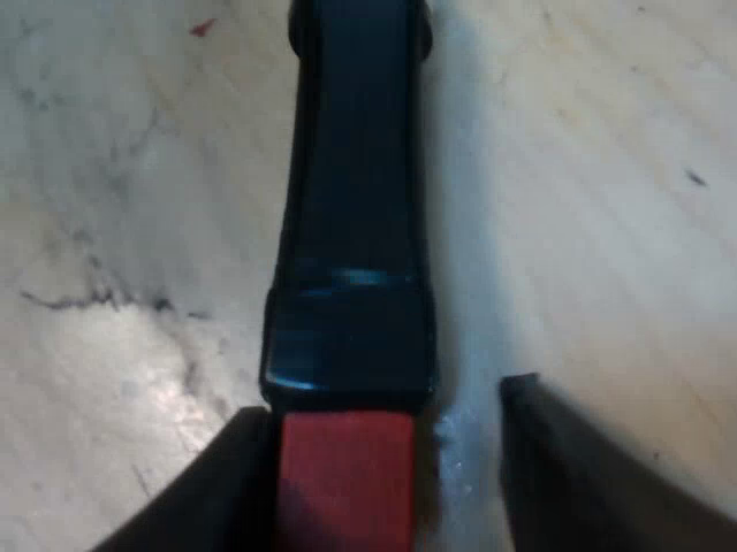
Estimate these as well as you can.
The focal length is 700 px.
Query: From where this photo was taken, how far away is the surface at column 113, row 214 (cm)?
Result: The depth is 14 centimeters.
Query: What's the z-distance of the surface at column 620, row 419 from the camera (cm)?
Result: I'd estimate 12 centimeters.
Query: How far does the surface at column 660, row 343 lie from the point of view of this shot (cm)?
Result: The depth is 12 centimeters.
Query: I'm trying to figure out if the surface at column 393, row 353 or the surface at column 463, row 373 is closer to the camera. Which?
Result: The surface at column 393, row 353 is closest.
